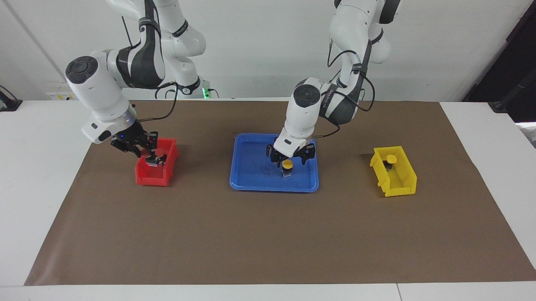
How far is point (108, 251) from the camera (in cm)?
82.8
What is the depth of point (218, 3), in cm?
146.4
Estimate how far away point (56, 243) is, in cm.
83.9
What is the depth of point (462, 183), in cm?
100.3
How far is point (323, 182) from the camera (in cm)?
98.9
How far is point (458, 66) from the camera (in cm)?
188.5
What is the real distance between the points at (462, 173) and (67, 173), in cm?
155.5
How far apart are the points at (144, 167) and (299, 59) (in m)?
1.272
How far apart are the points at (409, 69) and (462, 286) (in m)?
1.559
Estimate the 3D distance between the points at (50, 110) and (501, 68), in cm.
281.0
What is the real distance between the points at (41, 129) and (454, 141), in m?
1.792
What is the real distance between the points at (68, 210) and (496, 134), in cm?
177.9
